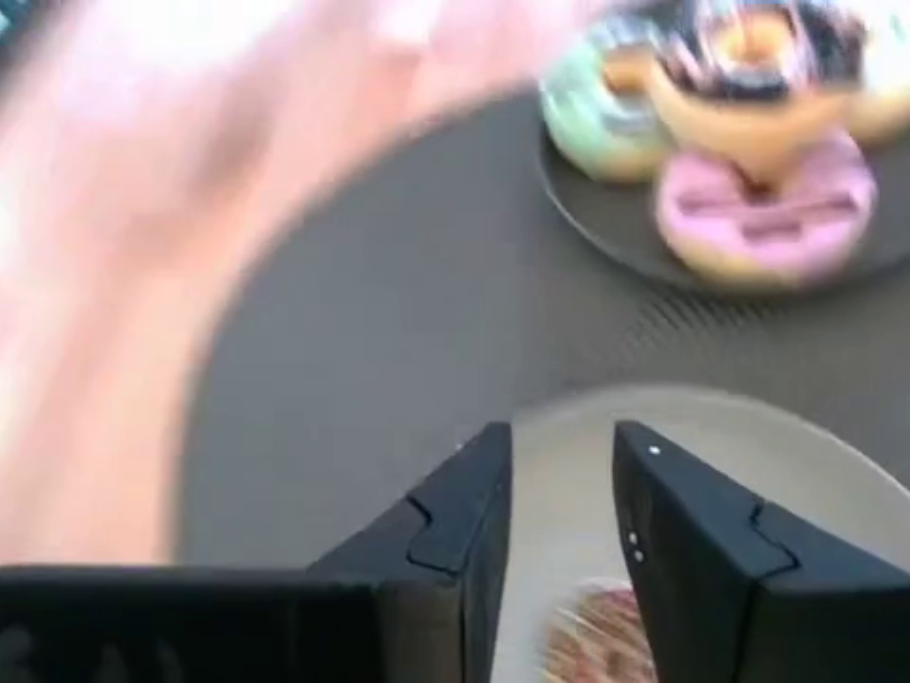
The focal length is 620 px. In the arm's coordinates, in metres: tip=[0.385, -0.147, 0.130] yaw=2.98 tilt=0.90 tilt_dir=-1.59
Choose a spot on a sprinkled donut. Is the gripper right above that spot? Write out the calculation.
Sprinkled donut: pixel (601, 636)
Going straight down, the gripper lands at: (584, 585)
Offset right in the image ≈ 0.005 m
Offset up in the image ≈ -0.018 m
Image right, in the arm's axes = (cos(yaw), sin(yaw)) = (cos(2.98), sin(2.98)) = (-0.987, 0.161)
Image up, in the arm's axes = (-sin(yaw), cos(yaw)) = (-0.161, -0.987)
Move = offset right × image right + offset up × image up = 0.005 × (-0.987, 0.161) + (-0.018) × (-0.161, -0.987) = (-0.002, 0.019) m
Goal = tip + move = (0.385, -0.147) + (-0.002, 0.019) = (0.383, -0.128) m
Distance to move = √((-0.002)² + 0.019²) = 0.019 m
Lined up (within 0.02 m)? 0.019 < 0.02, so yes
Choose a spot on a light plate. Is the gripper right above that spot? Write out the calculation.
Light plate: pixel (789, 456)
Going straight down, the gripper lands at: (584, 585)
Offset right in the image ≈ 0.077 m
Offset up in the image ≈ 0.040 m
Image right, in the arm's axes = (cos(yaw), sin(yaw)) = (cos(2.98), sin(2.98)) = (-0.987, 0.161)
Image up, in the arm's axes = (-sin(yaw), cos(yaw)) = (-0.161, -0.987)
Move = offset right × image right + offset up × image up = 0.077 × (-0.987, 0.161) + 0.040 × (-0.161, -0.987) = (-0.082, -0.027) m
Goal = tip + move = (0.385, -0.147) + (-0.082, -0.027) = (0.303, -0.174) m
Distance to move = √((-0.082)² + (-0.027)²) = 0.086 m
Lined up (within 0.02 m)? 0.086 ≥ 0.02, so no
